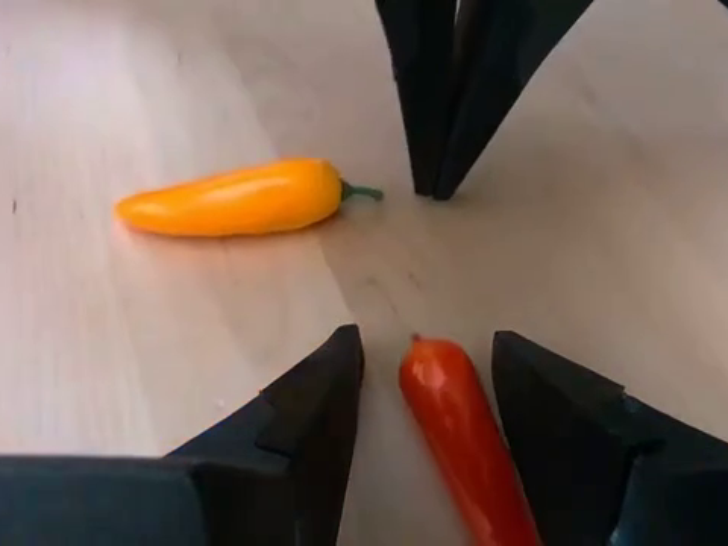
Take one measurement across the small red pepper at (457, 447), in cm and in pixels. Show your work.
True span: about 1.5 cm
Endpoints: (433, 458), (500, 430)
Apparent span = sqrt((500 - 433)^2 + (458 - 430)^2) = 73 px
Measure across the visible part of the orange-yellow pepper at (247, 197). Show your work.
True span: about 1.6 cm
Endpoints: (241, 168), (255, 234)
Apparent span = sqrt((255 - 241)^2 + (234 - 168)^2) = 67 px
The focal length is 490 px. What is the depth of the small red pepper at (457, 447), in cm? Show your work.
Distance from the camera = focal length * true span / apparent span = 490 * 1.5 / 73 = 10.1 cm
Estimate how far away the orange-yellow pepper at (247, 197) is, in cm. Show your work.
Distance from the camera = focal length * true span / apparent span = 490 * 1.6 / 67 = 11.7 cm
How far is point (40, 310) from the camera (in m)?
0.108
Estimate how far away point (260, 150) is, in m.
0.138
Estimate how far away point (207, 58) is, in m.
0.153
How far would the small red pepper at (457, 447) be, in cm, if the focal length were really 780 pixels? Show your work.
Distance from the camera = focal length * true span / apparent span = 780 * 1.5 / 73 = 16.0 cm
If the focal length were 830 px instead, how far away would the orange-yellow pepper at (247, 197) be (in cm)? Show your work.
Distance from the camera = focal length * true span / apparent span = 830 * 1.6 / 67 = 19.8 cm
